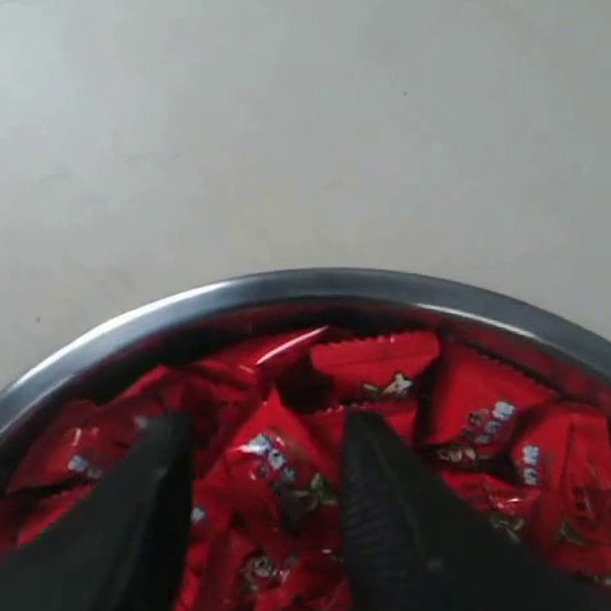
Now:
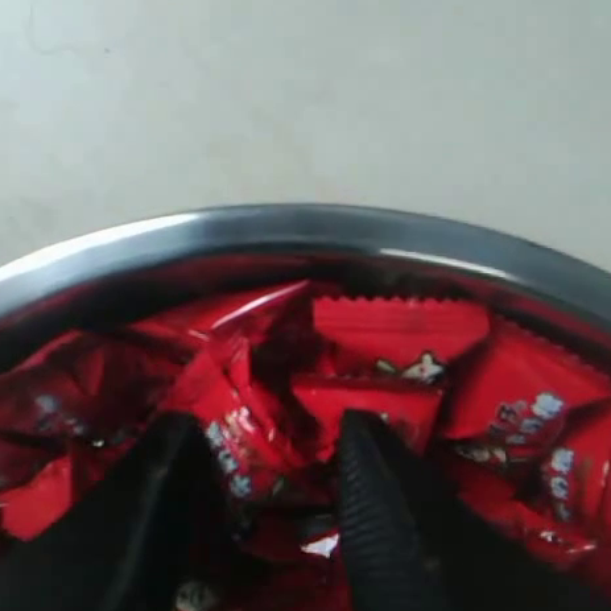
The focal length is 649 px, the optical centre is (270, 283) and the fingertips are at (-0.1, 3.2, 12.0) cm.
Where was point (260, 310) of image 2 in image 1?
[292, 348]
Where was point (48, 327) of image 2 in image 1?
[140, 365]
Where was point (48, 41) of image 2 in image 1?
[130, 148]
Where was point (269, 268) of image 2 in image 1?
[298, 315]
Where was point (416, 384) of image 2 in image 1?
[395, 398]
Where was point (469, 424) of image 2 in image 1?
[446, 430]
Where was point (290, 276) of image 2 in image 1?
[314, 321]
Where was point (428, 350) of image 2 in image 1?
[398, 370]
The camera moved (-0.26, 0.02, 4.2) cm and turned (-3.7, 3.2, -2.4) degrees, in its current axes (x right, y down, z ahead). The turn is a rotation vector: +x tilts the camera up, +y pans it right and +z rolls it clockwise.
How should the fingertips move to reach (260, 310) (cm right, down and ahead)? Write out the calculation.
Match in image 1: (292, 348)
Lens distortion: small
Corrected for the turn = (292, 348) rotated by (3.7, -3.2, 2.4) degrees = (254, 306)
Disparity in x = 254 - 260 = -6 px, too small to triangulate
Estimated depth ~ 11.7 cm
Right of the camera = (x - centre x) * depth / focal length = (260 - 270) * 11.7 / 649 = -0.2 cm
Down from the camera = (y - centre y) * depth / focal length = (310 - 283) * 11.7 / 649 = 0.5 cm
Offset = (right, down, depth) - fingertips = (-0.2, 0.5, 11.7) - (-0.1, 3.2, 12.0) = (-0.1, -2.7, -0.3) cm
Between the fingers? no
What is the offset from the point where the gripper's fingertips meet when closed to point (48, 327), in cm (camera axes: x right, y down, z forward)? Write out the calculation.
Match in image 1: (140, 365)
Lens distortion: small
Corrected for the turn = (140, 365) rotated by (3.7, -3.2, 2.4) degrees = (100, 317)
Disparity in x = 100 - 48 = 52 px
Pixels from centre = 100 - 270 = -170 px
Depth = (focal length * move right - pixels from centre * move ahead) / disparity = (649 * (-0.26) - (-170) * 4.2) / 52 = (-168.74 - (-714)) / 52 = 545.26 / 52 = 10.5 cm
Right of the camera = (x - centre x) * depth / focal length = (48 - 270) * 10.5 / 649 = -3.6 cm
Down from the camera = (y - centre y) * depth / focal length = (327 - 283) * 10.5 / 649 = 0.7 cm
Offset = (right, down, depth) - fingertips = (-3.6, 0.7, 10.5) - (-0.1, 3.2, 12.0) = (-3.5, -2.5, -1.5) cm
Between the fingers? no
